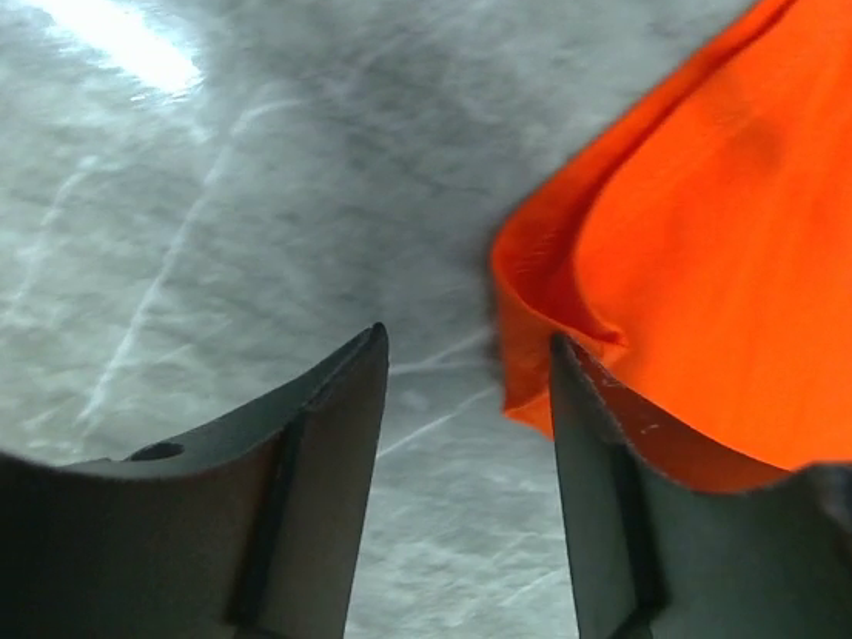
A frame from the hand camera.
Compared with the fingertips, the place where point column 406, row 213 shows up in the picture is higher.
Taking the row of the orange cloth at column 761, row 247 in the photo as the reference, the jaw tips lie below it.
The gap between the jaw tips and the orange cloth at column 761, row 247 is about 9.1 centimetres.
